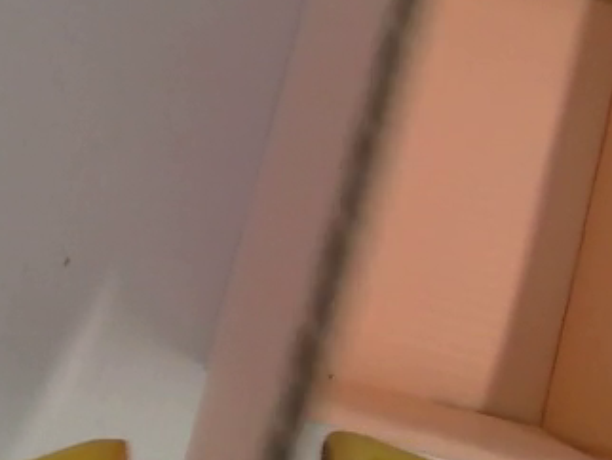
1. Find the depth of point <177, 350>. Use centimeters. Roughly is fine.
approximately 21 centimeters
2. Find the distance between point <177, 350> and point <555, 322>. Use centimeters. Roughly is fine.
approximately 11 centimeters
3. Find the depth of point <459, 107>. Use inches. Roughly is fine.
approximately 9 inches
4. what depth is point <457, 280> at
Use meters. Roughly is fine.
approximately 0.23 meters
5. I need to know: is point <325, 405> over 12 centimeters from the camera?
yep
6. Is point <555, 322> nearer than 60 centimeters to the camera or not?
yep
